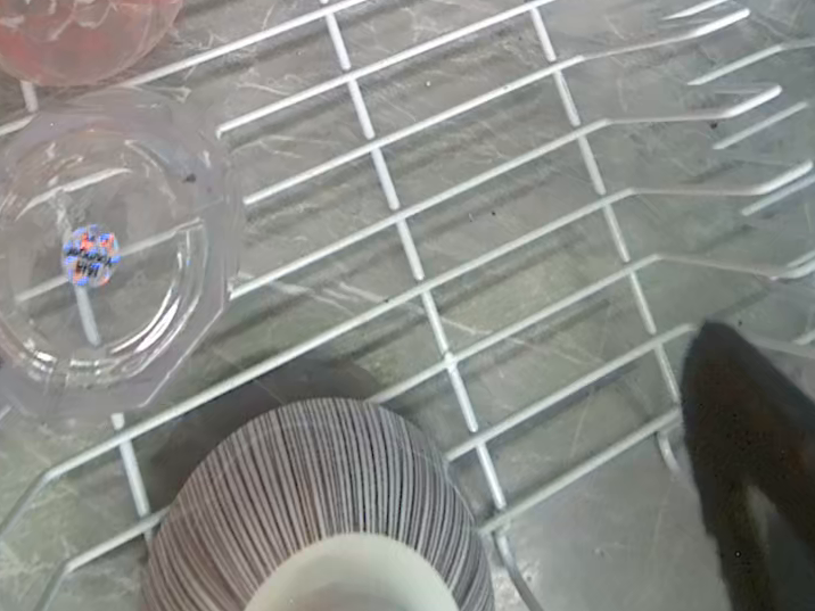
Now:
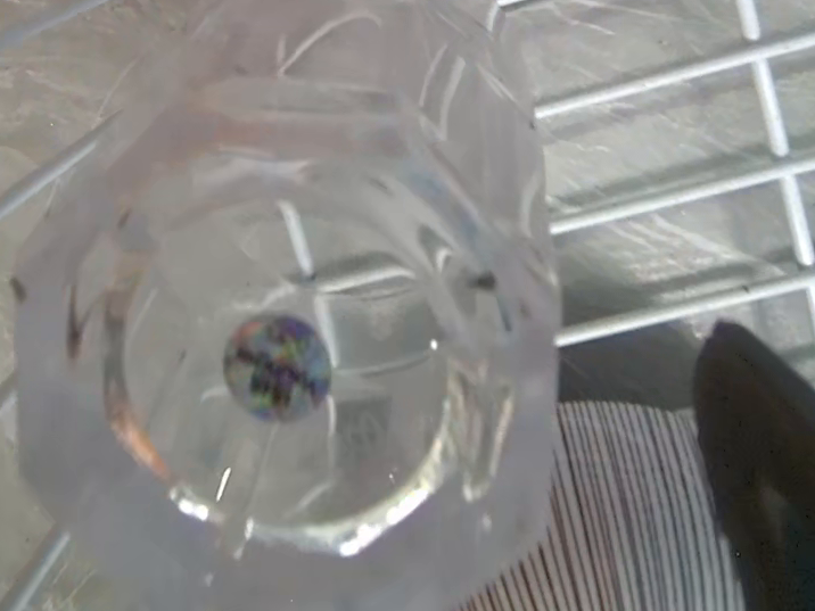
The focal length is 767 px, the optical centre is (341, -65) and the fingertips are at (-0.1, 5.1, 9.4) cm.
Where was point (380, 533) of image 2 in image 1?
[147, 349]
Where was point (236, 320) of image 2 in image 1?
[66, 232]
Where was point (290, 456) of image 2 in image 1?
[96, 311]
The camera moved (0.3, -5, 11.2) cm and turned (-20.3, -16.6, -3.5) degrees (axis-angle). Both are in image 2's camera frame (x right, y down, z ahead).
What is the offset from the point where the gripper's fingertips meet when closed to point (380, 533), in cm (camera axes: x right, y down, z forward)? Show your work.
Same point in image 1: (147, 349)
Lens distortion: small
Without the rotation = (147, 349) rotated by (20.3, 16.6, 3.5) degrees = (370, 31)
Parallax in y = 31 - 533 = -502 px
Pixels from centre = 31 - (-65) = 96 px
Depth = (focal length · move down - pixels from centre · move ahead) / parallax = (767 · (-5) - 96 · 11.2) / (-502) = (-3835 - 1075.2) / (-502) = -4910.2 / (-502) = 9.8 cm
Right of the camera ≈ 0.5 cm
Down from the camera ≈ 7.2 cm
Offset = (right, down, depth) - fingertips = (0.5, 7.2, 9.8) - (-0.1, 5.1, 9.4) = (0.6, 2.1, 0.4) cm
Between the fingers? no
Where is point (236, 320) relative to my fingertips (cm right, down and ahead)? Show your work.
Same point in image 1: (66, 232)
Lens distortion: small
Without the rotation = (66, 232) rotated by (20.3, 16.6, 3.5) degrees = (303, -72)
Parallax in y = -72 - 320 = -392 px
Pixels from centre = -72 - (-65) = -7 px
Depth = (focal length · move down - pixels from centre · move ahead) / parallax = (767 · (-5) - (-7) · 11.2) / (-392) = (-3835 - (-78.4)) / (-392) = -3756.6 / (-392) = 9.6 cm
Right of the camera ≈ -1.3 cm
Down from the camera ≈ 4.5 cm
Offset = (right, down, depth) - fingertips = (-1.3, 4.5, 9.6) - (-0.1, 5.1, 9.4) = (-1.2, -0.6, 0.2) cm
Between the fingers? yes
